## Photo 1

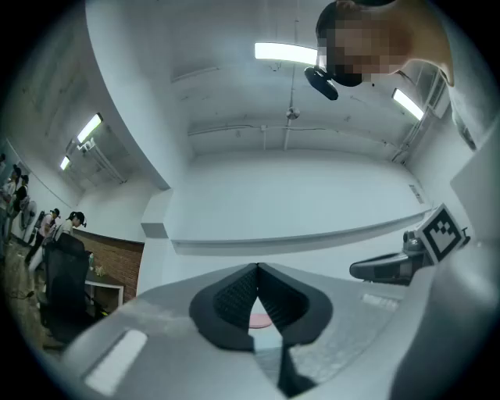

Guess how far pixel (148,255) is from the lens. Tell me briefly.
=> About 1.0 metres.
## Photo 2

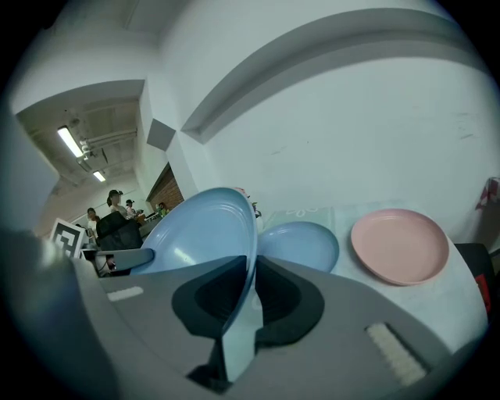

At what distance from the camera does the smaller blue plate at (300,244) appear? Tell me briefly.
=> The depth is 0.3 metres.
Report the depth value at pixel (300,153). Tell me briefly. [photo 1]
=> It's 1.9 metres away.
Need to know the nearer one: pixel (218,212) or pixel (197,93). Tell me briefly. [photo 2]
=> Pixel (218,212) is in front.
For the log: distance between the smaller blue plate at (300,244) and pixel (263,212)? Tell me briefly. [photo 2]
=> roughly 0.5 metres
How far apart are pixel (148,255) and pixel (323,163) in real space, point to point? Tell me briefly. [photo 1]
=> Roughly 2.9 metres in a straight line.
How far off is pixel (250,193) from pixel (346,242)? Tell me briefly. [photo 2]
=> About 0.6 metres, straight-line.
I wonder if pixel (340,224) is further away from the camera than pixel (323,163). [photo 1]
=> No.
